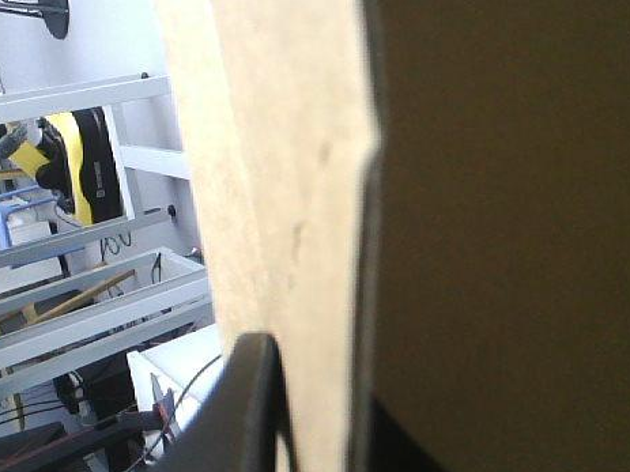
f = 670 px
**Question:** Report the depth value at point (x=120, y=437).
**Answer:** About 61.4 inches.

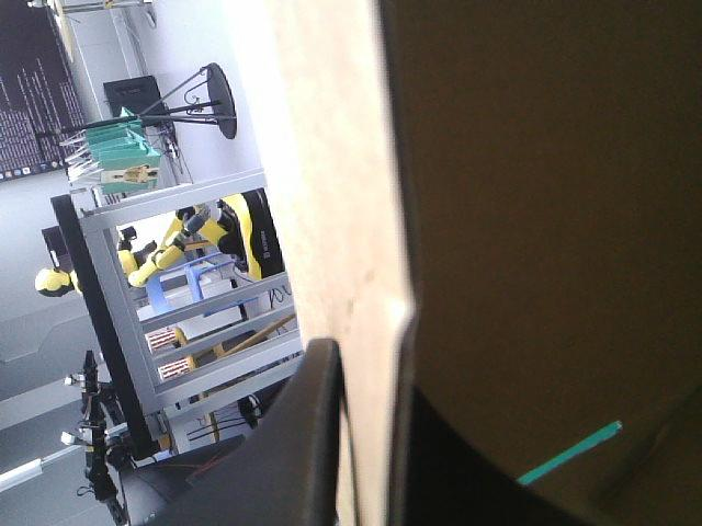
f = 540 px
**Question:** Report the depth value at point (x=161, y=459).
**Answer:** About 75.3 inches.

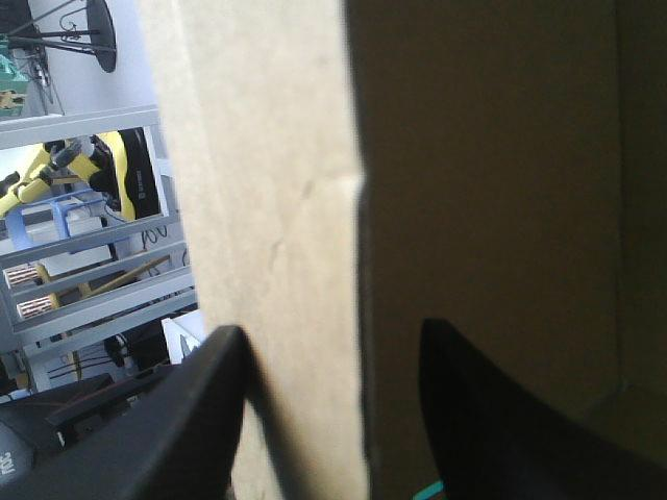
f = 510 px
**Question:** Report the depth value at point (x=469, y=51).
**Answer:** About 5.9 inches.

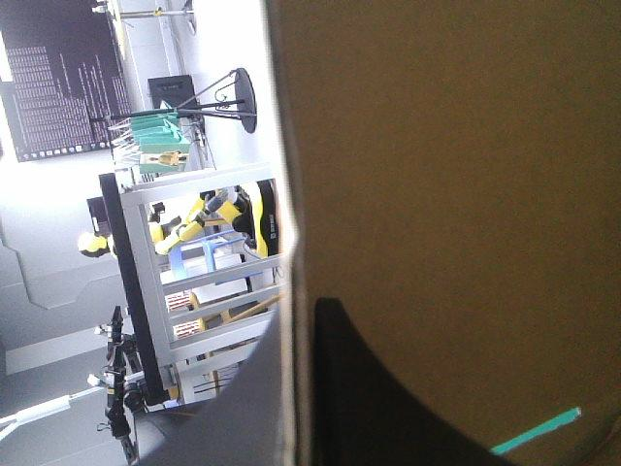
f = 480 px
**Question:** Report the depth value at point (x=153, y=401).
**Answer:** About 73.9 inches.

